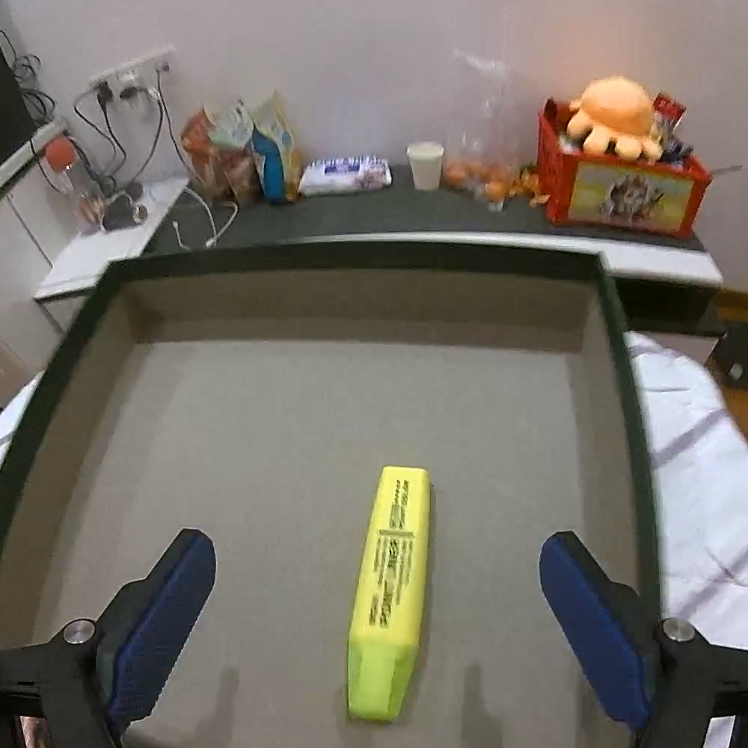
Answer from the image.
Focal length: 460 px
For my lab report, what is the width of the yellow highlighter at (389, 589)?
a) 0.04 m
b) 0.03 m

b

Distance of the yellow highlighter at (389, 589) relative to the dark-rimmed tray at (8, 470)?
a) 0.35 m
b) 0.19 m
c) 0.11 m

b

